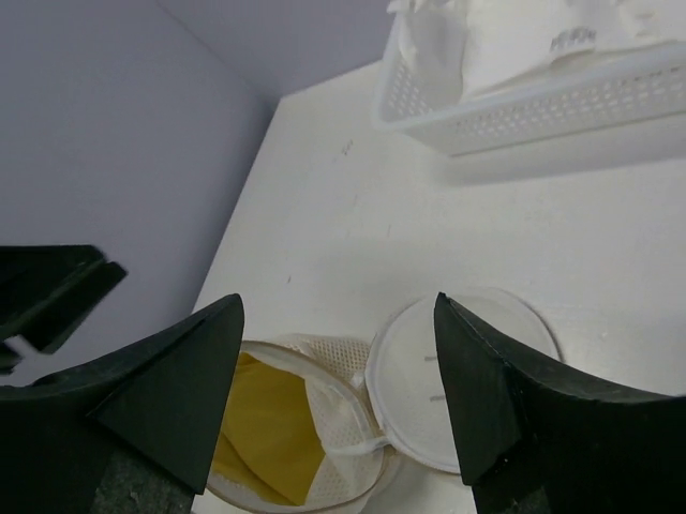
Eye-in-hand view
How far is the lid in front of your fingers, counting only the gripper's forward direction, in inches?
3.1
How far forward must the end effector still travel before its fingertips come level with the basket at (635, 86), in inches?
8.8
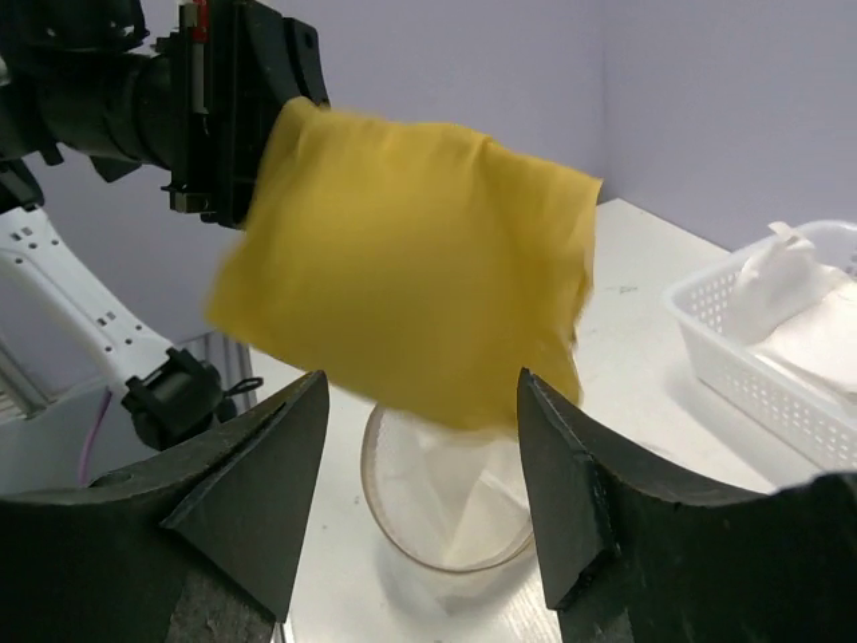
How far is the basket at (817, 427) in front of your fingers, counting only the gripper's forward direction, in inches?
5.1
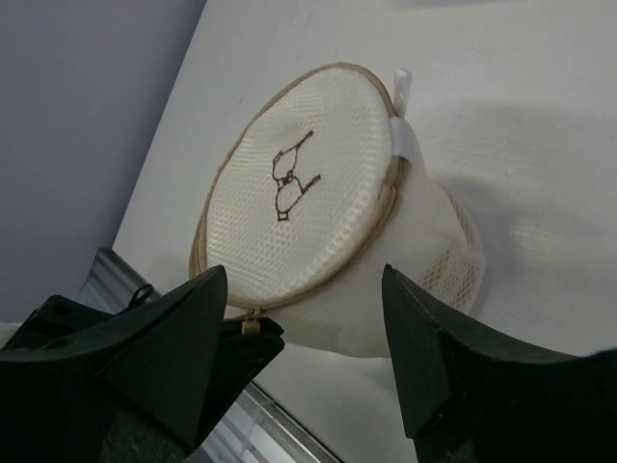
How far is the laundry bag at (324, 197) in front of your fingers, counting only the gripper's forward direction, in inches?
2.1
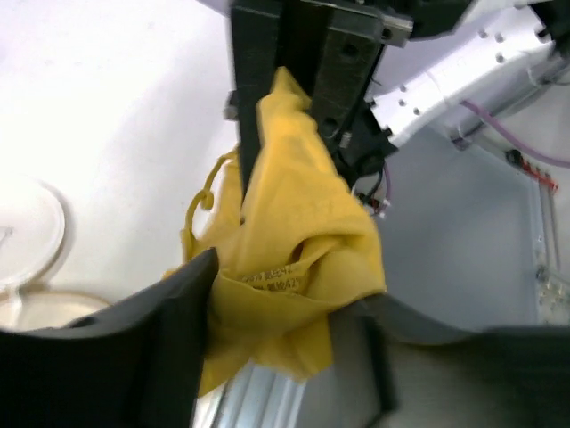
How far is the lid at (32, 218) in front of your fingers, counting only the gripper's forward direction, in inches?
6.7
